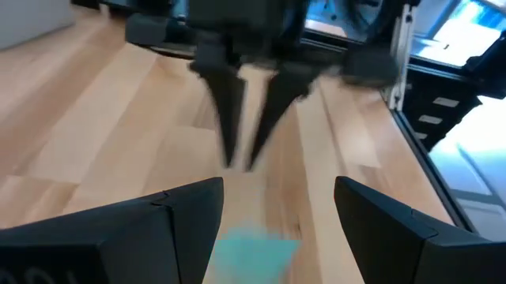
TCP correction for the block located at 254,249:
1.1 cm to the left / 7.3 cm down
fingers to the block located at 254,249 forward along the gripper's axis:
4.5 cm
